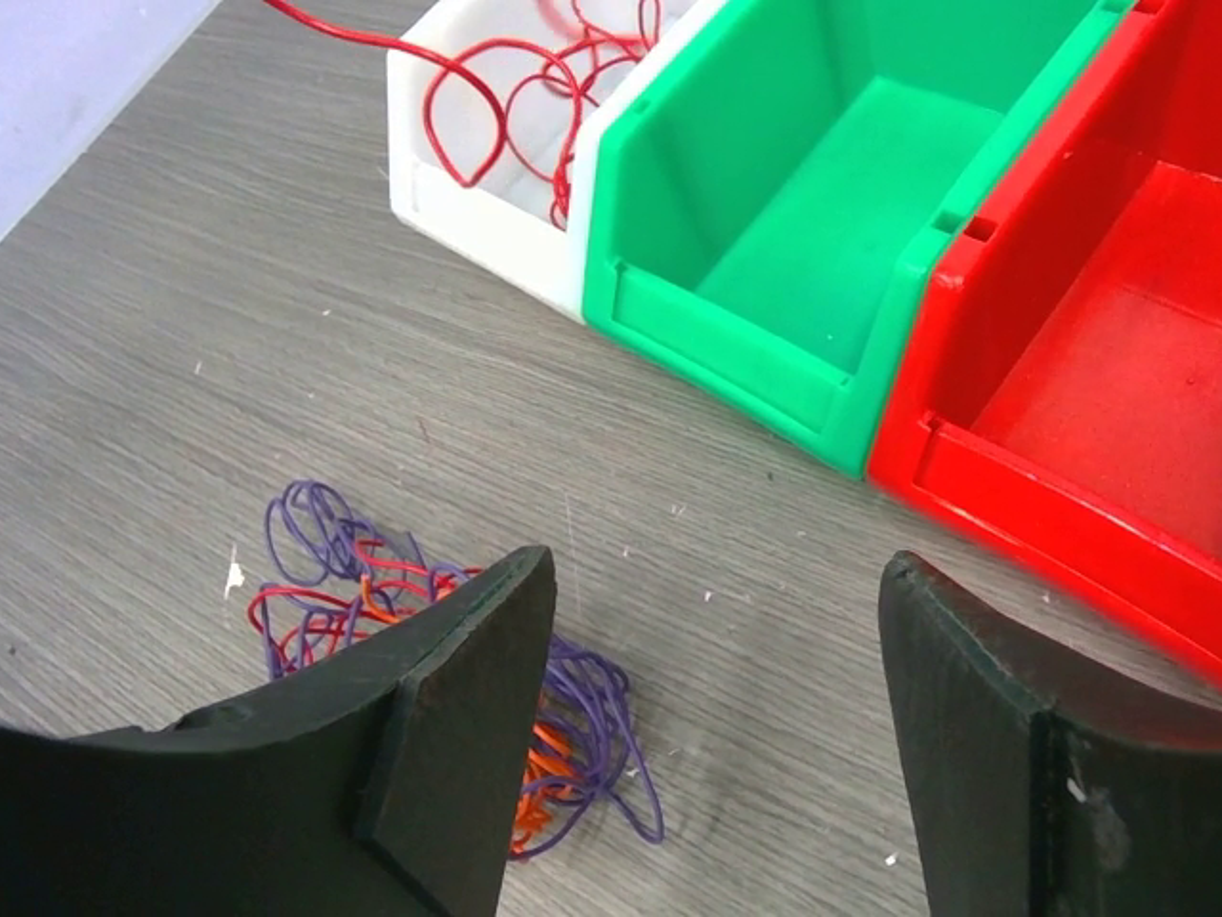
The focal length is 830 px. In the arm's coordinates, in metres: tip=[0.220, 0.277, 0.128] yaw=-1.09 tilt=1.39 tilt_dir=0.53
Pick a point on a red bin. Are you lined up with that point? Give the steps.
Red bin: pixel (1217, 386)
Spot straight below the gripper: (820, 710)
Gap right in the picture: about 0.131 m
Gap up in the picture: about 0.089 m
Picture right, in the arm's axes = (cos(yaw), sin(yaw)) = (cos(-1.09), sin(-1.09)) = (0.462, -0.887)
Picture up, in the arm's axes = (-sin(yaw), cos(yaw)) = (0.887, 0.462)
Move = gap right * picture right + gap up * picture up = 0.131 * (0.462, -0.887) + 0.089 * (0.887, 0.462) = (0.139, -0.075) m
New position = tip + move = (0.220, 0.277) + (0.139, -0.075) = (0.359, 0.202) m
Length of the move = sqrt(0.139^2 + (-0.075)^2) = 0.158 m
Lined up (within 0.02 m)? 0.158 >= 0.02, so no
